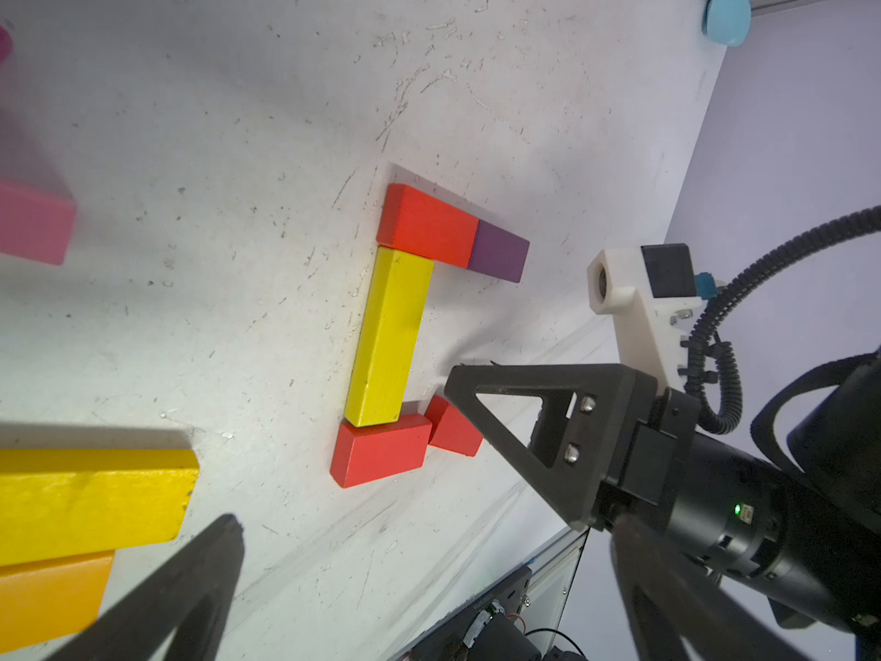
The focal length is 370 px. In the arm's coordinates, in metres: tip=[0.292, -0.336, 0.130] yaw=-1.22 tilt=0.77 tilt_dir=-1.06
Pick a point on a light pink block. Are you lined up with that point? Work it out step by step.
Light pink block: at (1, 207)
Spot straight below the gripper: (264, 381)
Gap right in the image: about -0.059 m
Gap up in the image: about 0.075 m
Image right, in the arm's axes = (cos(yaw), sin(yaw)) = (cos(-1.22), sin(-1.22)) = (0.344, -0.939)
Image up, in the arm's axes = (-sin(yaw), cos(yaw)) = (0.939, 0.344)
Move = gap right * image right + gap up * image up = -0.059 * (0.344, -0.939) + 0.075 * (0.939, 0.344) = (0.050, 0.081) m
Target = tip + move = (0.292, -0.336) + (0.050, 0.081) = (0.342, -0.255) m
Length of the move = sqrt(0.050^2 + 0.081^2) = 0.095 m
Lined up (within 0.02 m)? 0.095 >= 0.02, so no
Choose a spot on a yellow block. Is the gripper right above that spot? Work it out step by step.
Yellow block: at (401, 271)
Spot straight below the gripper: (264, 381)
Gap right in the image: about 0.069 m
Gap up in the image: about 0.038 m
Image right, in the arm's axes = (cos(yaw), sin(yaw)) = (cos(-1.22), sin(-1.22)) = (0.344, -0.939)
Image up, in the arm's axes = (-sin(yaw), cos(yaw)) = (0.939, 0.344)
Move = gap right * image right + gap up * image up = 0.069 * (0.344, -0.939) + 0.038 * (0.939, 0.344) = (0.059, -0.052) m
Target = tip + move = (0.292, -0.336) + (0.059, -0.052) = (0.351, -0.388) m
Length of the move = sqrt(0.059^2 + (-0.052)^2) = 0.079 m
Lined up (within 0.02 m)? 0.079 >= 0.02, so no
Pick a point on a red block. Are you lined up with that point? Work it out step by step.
Red block: at (427, 228)
Spot straight below the gripper: (264, 381)
Gap right in the image: about 0.086 m
Gap up in the image: about 0.058 m
Image right, in the arm's axes = (cos(yaw), sin(yaw)) = (cos(-1.22), sin(-1.22)) = (0.344, -0.939)
Image up, in the arm's axes = (-sin(yaw), cos(yaw)) = (0.939, 0.344)
Move = gap right * image right + gap up * image up = 0.086 * (0.344, -0.939) + 0.058 * (0.939, 0.344) = (0.084, -0.061) m
Target = tip + move = (0.292, -0.336) + (0.084, -0.061) = (0.376, -0.397) m
Length of the move = sqrt(0.084^2 + (-0.061)^2) = 0.104 m
Lined up (within 0.02 m)? 0.104 >= 0.02, so no
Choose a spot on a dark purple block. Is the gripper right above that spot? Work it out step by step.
Dark purple block: at (500, 249)
Spot straight below the gripper: (264, 381)
Gap right in the image: about 0.152 m
Gap up in the image: about 0.039 m
Image right, in the arm's axes = (cos(yaw), sin(yaw)) = (cos(-1.22), sin(-1.22)) = (0.344, -0.939)
Image up, in the arm's axes = (-sin(yaw), cos(yaw)) = (0.939, 0.344)
Move = gap right * image right + gap up * image up = 0.152 * (0.344, -0.939) + 0.039 * (0.939, 0.344) = (0.089, -0.129) m
Target = tip + move = (0.292, -0.336) + (0.089, -0.129) = (0.381, -0.465) m
Length of the move = sqrt(0.089^2 + (-0.129)^2) = 0.157 m
Lined up (within 0.02 m)? 0.157 >= 0.02, so no
